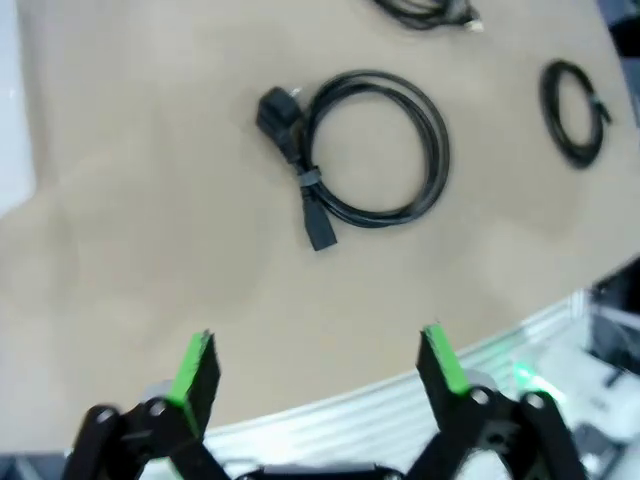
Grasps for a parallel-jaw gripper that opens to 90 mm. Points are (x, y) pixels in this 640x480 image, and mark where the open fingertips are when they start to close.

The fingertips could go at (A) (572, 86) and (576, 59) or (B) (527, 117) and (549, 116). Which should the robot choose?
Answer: A

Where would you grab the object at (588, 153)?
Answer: [[581, 139], [589, 172]]

